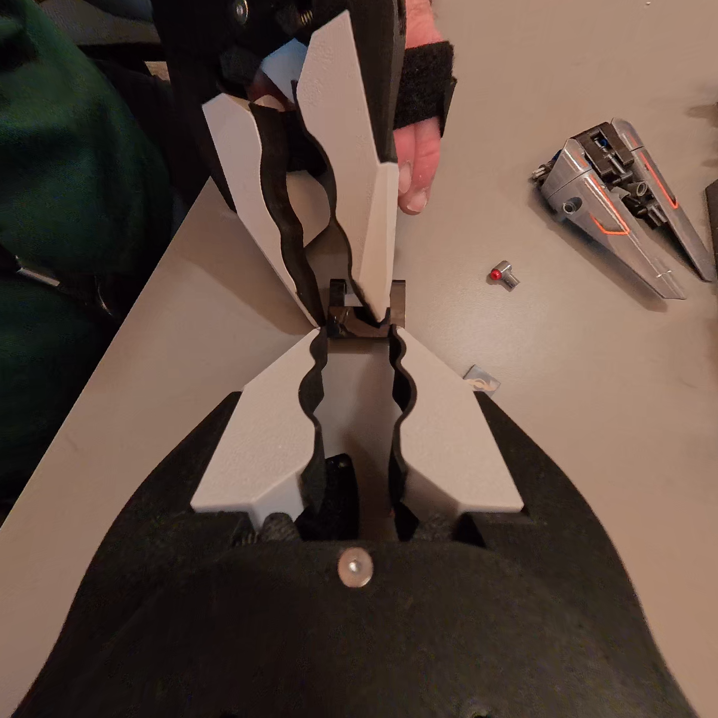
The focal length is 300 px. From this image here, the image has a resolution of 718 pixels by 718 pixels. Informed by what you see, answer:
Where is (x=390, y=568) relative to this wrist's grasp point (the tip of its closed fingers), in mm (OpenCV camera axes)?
(5, 49, -103)

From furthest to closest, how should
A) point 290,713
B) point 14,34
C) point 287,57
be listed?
point 14,34, point 287,57, point 290,713

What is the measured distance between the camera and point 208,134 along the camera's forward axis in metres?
0.127

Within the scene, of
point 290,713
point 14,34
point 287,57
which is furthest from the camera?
point 14,34

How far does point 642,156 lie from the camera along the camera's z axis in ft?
0.568

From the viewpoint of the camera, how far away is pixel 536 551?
0.055 meters

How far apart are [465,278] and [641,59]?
235 mm

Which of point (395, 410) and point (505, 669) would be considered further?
point (395, 410)

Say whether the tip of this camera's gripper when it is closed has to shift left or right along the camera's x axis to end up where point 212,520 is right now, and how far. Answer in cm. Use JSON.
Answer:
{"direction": "left", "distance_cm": 2.9}

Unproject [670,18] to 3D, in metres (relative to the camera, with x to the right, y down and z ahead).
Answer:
(0.244, -0.267, 0.236)

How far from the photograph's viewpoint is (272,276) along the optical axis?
17.6 centimetres

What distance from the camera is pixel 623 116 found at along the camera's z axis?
0.207 meters

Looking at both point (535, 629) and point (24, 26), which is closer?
point (535, 629)

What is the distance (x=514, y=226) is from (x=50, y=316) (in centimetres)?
25.9

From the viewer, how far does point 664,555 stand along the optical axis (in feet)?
0.429

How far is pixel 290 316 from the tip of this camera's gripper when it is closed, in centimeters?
4.3

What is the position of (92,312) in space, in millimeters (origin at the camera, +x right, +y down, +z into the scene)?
(-148, -26, 167)

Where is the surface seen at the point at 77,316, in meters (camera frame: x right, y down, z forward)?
(-0.151, -0.023, 0.162)

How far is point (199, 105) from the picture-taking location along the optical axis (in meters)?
0.123

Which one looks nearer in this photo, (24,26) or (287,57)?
(287,57)

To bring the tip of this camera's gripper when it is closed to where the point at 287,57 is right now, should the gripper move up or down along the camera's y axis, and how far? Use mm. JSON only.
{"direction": "up", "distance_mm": 98}

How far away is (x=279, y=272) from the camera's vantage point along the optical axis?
0.143m

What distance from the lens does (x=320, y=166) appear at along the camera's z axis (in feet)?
0.504

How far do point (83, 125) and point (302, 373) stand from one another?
183 mm

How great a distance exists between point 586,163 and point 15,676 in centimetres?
36.1

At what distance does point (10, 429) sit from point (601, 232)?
339 mm

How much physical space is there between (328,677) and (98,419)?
17.2 centimetres
